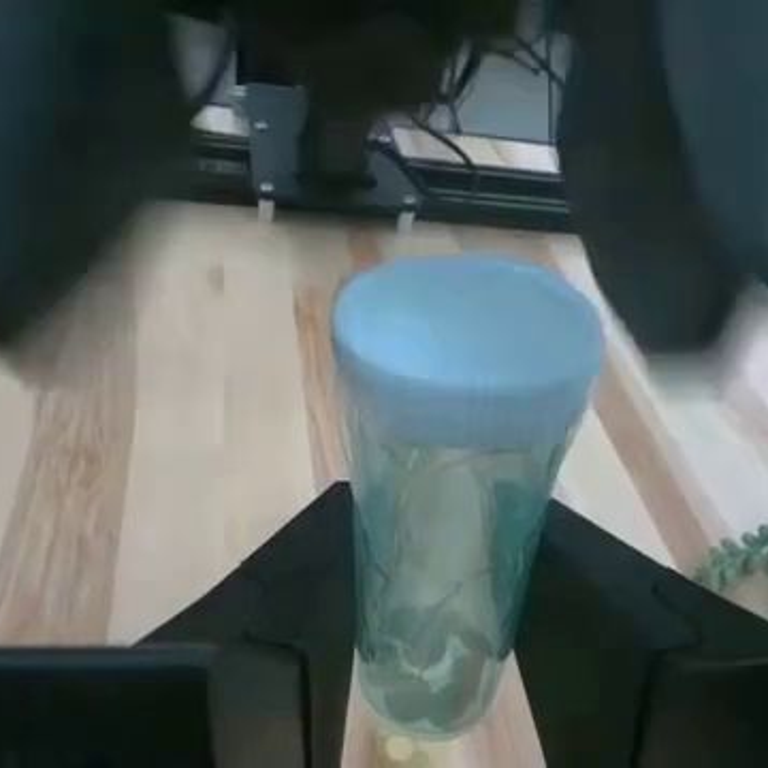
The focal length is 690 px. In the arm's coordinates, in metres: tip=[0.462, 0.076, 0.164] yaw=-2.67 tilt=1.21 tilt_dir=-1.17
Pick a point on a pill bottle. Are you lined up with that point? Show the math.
Pill bottle: at (461, 513)
Spot straight below the gripper: (429, 504)
Offset right in the picture ≈ -0.004 m
Offset up in the picture ≈ -0.021 m
Picture right, in the arm's axes = (cos(yaw), sin(yaw)) = (cos(-2.67), sin(-2.67)) = (-0.891, -0.454)
Picture up, in the arm's axes = (-sin(yaw), cos(yaw)) = (0.454, -0.891)
Move = offset right · picture right + offset up · picture up = -0.004 · (-0.891, -0.454) + (-0.021) · (0.454, -0.891) = (-0.006, 0.021) m
Goal = tip + move = (0.462, 0.076) + (-0.006, 0.021) = (0.456, 0.097) m
Distance to move = √((-0.006)² + 0.021²) = 0.022 m
Lined up (within 0.02 m)? 0.022 ≥ 0.02, so no
